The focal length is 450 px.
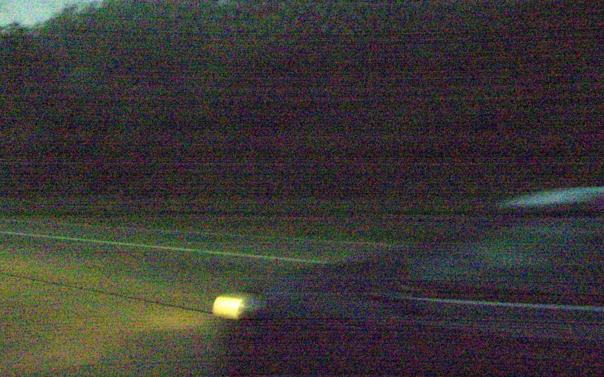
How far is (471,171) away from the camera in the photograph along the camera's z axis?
2229cm

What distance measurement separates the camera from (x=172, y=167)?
1368 inches

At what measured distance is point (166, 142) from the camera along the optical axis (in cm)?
3696

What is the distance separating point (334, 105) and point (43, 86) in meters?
37.9

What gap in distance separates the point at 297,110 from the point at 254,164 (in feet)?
13.8

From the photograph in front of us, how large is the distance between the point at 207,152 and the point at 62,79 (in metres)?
27.7

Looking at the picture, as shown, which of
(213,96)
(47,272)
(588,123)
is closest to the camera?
(47,272)

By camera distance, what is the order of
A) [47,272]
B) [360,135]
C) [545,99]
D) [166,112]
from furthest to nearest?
1. [166,112]
2. [360,135]
3. [545,99]
4. [47,272]

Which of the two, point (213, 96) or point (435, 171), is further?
point (213, 96)

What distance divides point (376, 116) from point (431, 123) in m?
3.62

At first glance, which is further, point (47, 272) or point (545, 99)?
point (545, 99)

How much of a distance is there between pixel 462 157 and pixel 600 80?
21.8ft

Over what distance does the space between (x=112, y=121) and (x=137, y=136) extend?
7.48 m

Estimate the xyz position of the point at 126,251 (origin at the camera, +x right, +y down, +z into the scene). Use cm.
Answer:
(-443, 153, 1162)

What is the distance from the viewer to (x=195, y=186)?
2998 cm

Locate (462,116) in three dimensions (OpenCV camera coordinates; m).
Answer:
(8.20, -3.54, 22.89)

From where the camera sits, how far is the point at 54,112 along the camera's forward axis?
150 feet

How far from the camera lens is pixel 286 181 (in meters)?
27.1

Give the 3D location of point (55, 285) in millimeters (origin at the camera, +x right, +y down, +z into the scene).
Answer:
(-3949, 1493, 7417)

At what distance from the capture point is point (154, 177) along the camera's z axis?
33368 millimetres

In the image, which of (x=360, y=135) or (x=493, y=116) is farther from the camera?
(x=360, y=135)

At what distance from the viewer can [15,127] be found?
155 ft

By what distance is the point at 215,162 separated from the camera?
1210 inches
